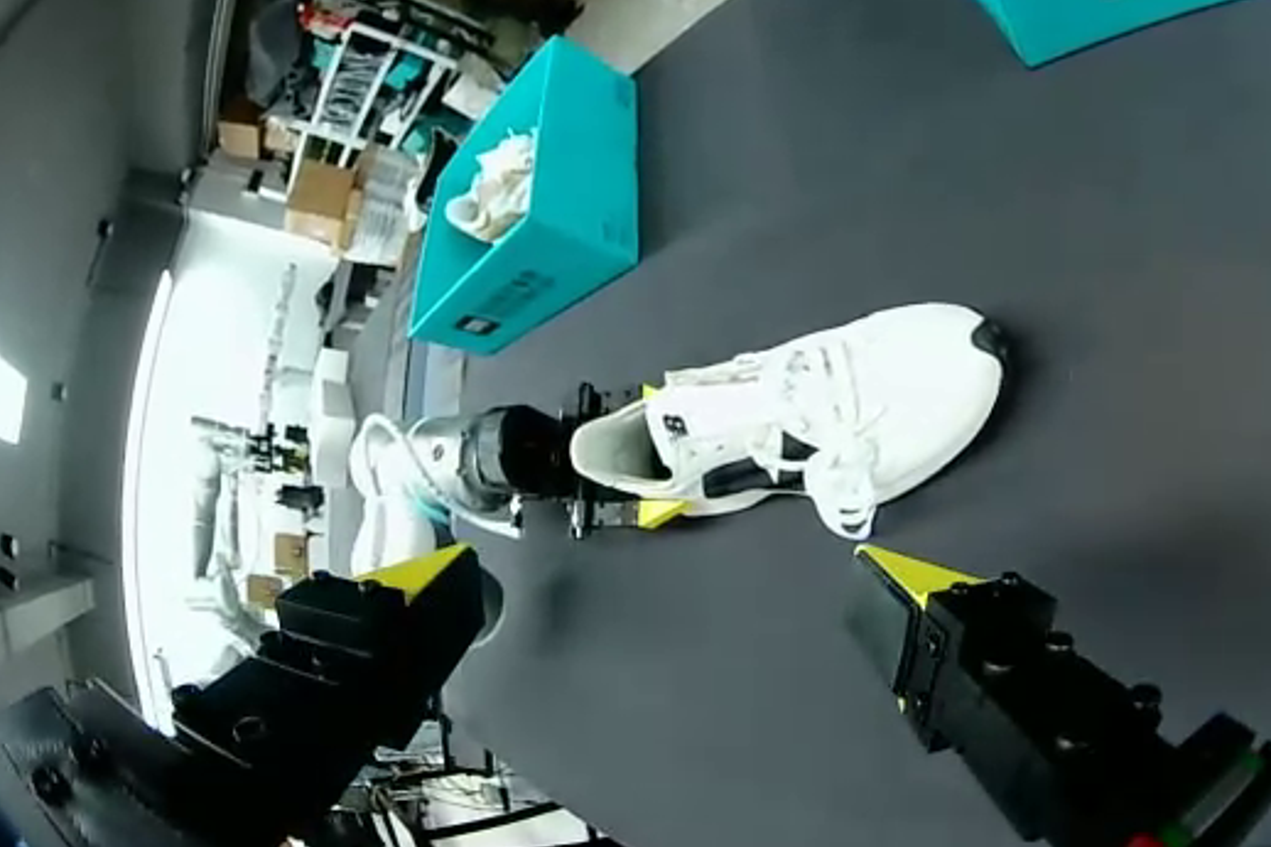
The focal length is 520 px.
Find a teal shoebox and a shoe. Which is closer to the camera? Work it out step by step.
Teal shoebox: at (482, 295), depth ≈ 59.2 cm
Shoe: at (847, 413), depth ≈ 26.9 cm
Comparison: 26.9 < 59.2
Closer: shoe
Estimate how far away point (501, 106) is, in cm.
64.5
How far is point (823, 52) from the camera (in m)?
0.408
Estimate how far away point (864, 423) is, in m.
0.266
